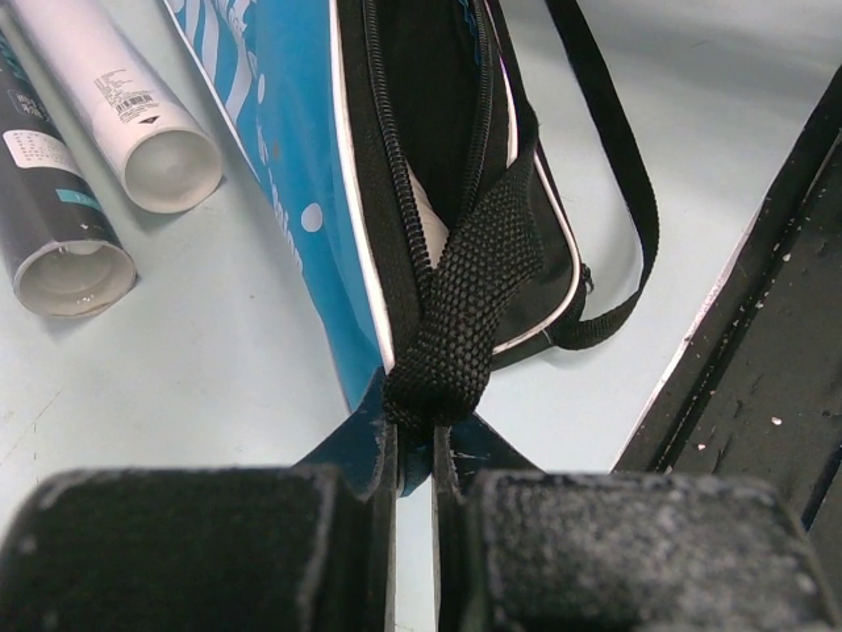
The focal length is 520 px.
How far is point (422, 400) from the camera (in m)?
0.105
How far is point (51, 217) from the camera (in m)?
0.309
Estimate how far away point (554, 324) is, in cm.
25.6
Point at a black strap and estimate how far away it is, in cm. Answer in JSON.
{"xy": [580, 335], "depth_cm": 25.8}
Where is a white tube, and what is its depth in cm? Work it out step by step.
Position in the image: (165, 161)
Edges: (79, 117), (153, 71)
Size in pixels = √((153 − 79)² + (117 − 71)²) = 87 px
Physical size ≈ 5.8 cm
Distance = focal length × physical size ÷ size in pixels = 520 × 5.8 ÷ 87 = 34.7 cm
